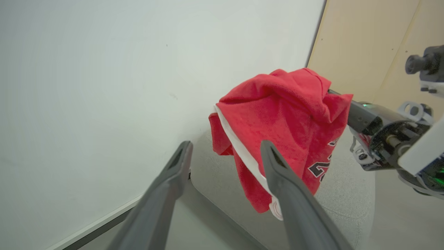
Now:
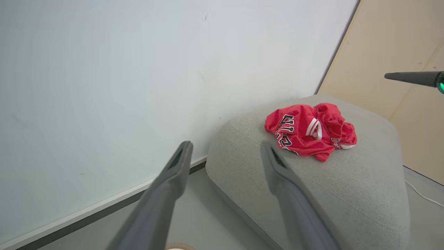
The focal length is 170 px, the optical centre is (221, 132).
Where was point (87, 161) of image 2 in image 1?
[74, 188]
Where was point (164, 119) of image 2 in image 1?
[142, 140]
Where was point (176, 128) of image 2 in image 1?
[156, 146]
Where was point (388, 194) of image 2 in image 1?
[348, 185]
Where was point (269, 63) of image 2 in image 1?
[240, 72]
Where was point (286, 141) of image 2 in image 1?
hidden
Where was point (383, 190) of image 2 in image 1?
[343, 182]
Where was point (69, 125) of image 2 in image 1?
[53, 159]
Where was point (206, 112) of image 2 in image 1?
[183, 126]
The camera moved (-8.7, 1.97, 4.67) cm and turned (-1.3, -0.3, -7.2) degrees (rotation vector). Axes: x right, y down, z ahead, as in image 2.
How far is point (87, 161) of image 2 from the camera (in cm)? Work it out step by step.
In image 1: (74, 188)
Lens distortion: too large to triangulate
Depth ≈ 42.1 cm
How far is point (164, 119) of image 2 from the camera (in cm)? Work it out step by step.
In image 1: (142, 140)
Lens distortion: small
With the camera's turn undone = (142, 140) rotated by (1.3, 0.3, 7.2) degrees = (143, 126)
Disparity in x = 143 − 164 = -21 px
Pixels from centre = 143 − 221 = -78 px
Depth = (focal length × move right − pixels from centre × move ahead) / disparity = (170 × (-8.7) − (-78) × 4.67) / (-21) = (-1479 − (-364.26)) / (-21) = -1114.74 / (-21) = 53.1 cm
